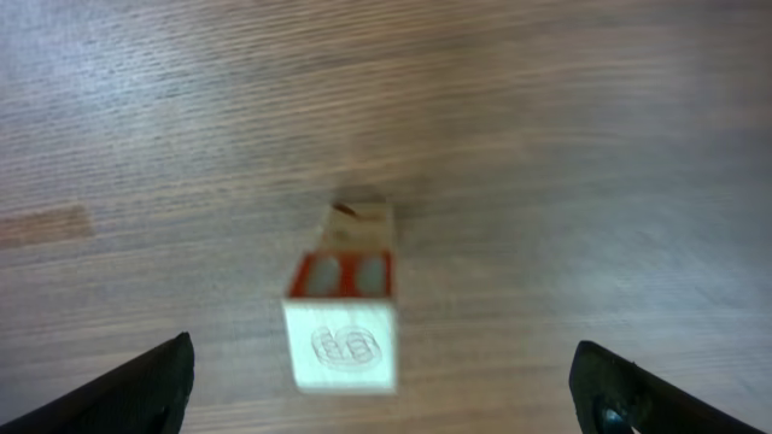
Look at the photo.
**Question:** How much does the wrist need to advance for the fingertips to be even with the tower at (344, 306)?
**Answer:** 12 mm ahead.

